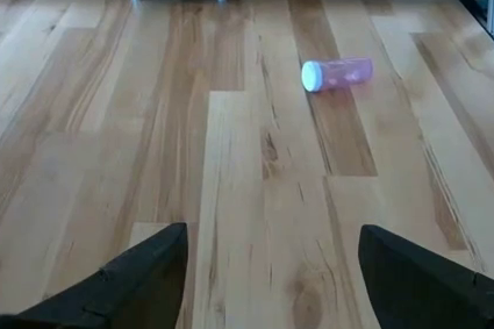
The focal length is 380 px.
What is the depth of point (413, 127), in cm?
32.0
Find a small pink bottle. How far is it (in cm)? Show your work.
Position in the image: (326, 74)
Edges: (301, 76), (372, 72)
Size in the image = sqrt((372 - 301)**2 + (76 - 72)**2) = 71 px
Real size ~ 6.9 cm
Depth = focal length * real size / size in the image = 380 * 6.9 / 71 = 36.9 cm
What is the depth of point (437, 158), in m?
0.296
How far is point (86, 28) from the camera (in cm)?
41.1
